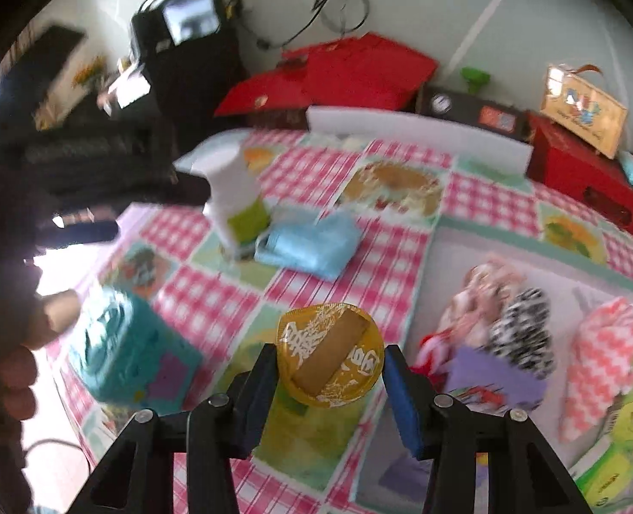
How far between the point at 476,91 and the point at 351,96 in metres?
0.338

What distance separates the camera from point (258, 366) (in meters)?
0.093

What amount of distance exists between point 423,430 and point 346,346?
5.6cm

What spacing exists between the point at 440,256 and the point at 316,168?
0.209 m

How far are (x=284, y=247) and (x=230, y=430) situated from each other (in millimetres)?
186

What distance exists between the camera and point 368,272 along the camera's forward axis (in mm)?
227

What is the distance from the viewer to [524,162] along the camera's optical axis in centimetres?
30.2

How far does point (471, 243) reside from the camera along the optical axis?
209 mm

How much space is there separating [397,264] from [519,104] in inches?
24.40

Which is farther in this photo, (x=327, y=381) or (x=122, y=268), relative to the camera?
(x=122, y=268)

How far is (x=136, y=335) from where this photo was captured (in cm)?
13.0

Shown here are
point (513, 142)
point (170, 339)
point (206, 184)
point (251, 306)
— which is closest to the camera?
point (206, 184)

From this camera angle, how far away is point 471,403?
0.342 ft

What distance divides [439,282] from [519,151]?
30.2cm

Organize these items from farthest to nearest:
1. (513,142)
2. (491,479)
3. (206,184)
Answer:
(513,142)
(206,184)
(491,479)

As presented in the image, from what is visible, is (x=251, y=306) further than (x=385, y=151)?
No

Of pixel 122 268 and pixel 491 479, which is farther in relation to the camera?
pixel 122 268

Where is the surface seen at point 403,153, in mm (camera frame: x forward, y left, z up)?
(341, -121, 149)

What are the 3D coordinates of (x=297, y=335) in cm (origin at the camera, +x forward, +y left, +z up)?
(11.4, 0.9, -3.5)

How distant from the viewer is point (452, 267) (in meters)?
0.209

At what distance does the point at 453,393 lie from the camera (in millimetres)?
111

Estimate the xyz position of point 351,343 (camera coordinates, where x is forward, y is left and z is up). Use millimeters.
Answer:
(111, -15, -38)

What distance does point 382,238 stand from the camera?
251 mm
